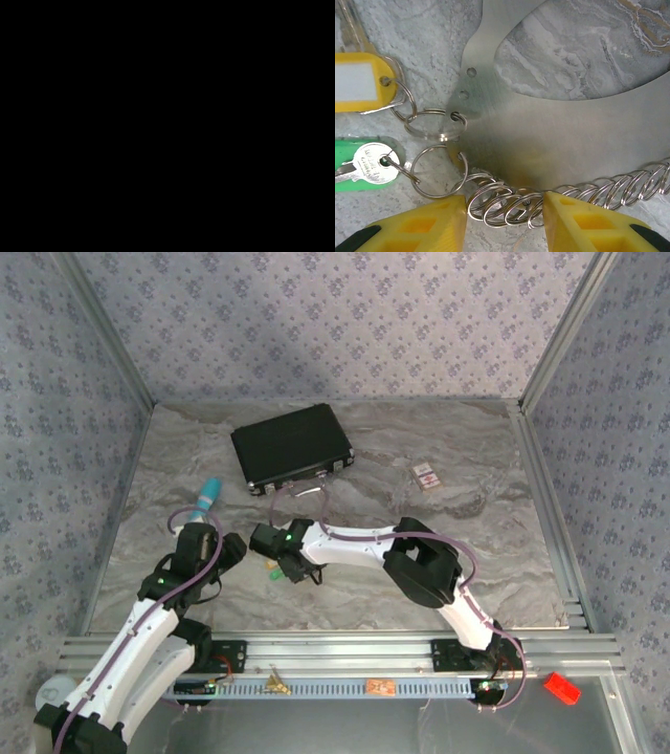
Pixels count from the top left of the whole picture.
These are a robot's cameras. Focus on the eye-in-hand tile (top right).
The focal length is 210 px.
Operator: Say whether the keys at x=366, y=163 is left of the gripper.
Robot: yes
